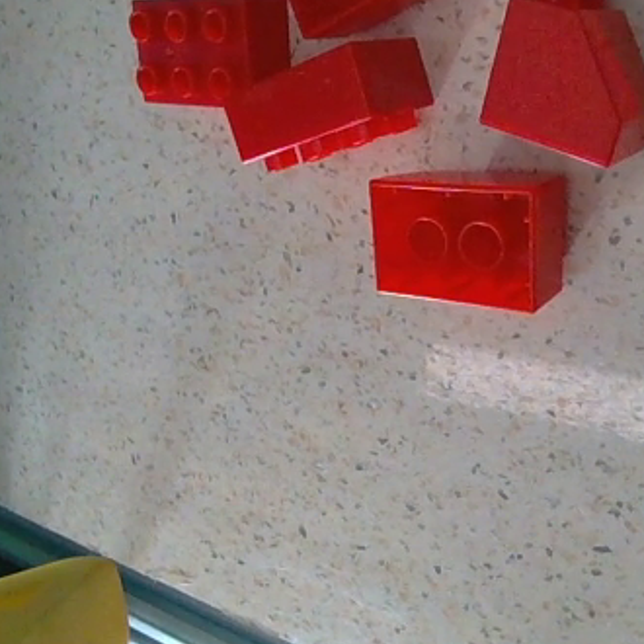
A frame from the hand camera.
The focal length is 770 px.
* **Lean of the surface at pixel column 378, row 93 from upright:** 2°
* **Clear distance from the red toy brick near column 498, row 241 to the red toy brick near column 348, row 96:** 10 mm
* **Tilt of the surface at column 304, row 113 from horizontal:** 2°
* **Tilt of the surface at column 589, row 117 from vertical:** 87°
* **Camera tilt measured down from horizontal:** 46°
